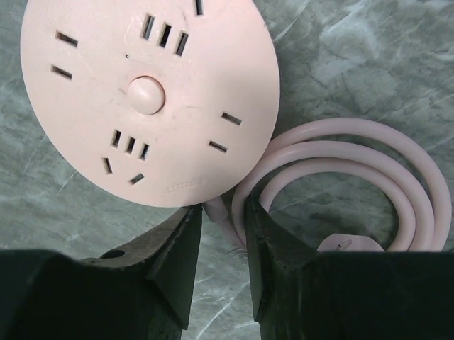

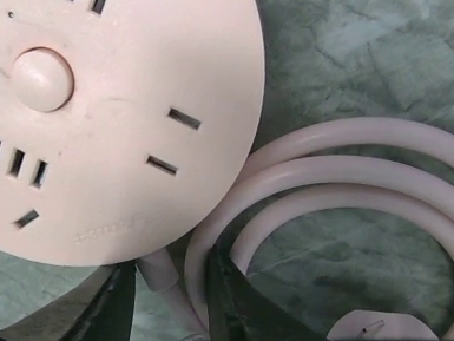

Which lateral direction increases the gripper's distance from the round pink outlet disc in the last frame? right
